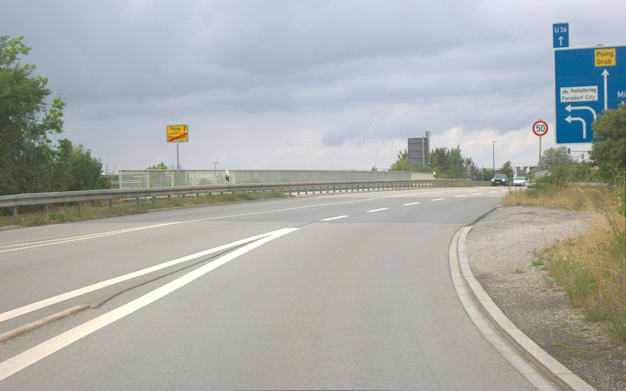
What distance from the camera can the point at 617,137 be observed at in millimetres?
32841

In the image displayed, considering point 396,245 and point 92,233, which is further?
point 92,233

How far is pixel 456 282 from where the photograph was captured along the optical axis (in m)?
15.8

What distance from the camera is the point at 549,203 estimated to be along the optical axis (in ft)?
121

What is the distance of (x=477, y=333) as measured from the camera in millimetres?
11028

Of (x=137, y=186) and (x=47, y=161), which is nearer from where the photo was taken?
(x=47, y=161)

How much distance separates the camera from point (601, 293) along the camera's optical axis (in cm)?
1215

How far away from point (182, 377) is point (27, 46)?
32.6m

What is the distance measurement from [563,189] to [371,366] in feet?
96.3

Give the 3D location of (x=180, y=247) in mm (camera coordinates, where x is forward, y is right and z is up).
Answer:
(22447, -2630, -1110)

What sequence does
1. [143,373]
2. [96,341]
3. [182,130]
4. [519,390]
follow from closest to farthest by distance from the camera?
[519,390] → [143,373] → [96,341] → [182,130]

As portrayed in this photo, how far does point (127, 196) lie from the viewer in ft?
121

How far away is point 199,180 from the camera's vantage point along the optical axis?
165 ft

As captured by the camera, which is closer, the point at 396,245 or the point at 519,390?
the point at 519,390

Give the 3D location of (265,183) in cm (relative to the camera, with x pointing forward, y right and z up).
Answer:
(5845, -240, 41)

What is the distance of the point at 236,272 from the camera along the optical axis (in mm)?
17239

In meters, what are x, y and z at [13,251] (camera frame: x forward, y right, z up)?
(22.15, -5.90, -1.17)

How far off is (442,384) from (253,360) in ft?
5.95

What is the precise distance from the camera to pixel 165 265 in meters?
18.5

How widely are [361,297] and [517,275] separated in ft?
10.5

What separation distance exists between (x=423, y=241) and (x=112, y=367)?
49.8 ft

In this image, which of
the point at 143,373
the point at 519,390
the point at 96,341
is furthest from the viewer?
the point at 96,341

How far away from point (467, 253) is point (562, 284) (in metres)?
6.73
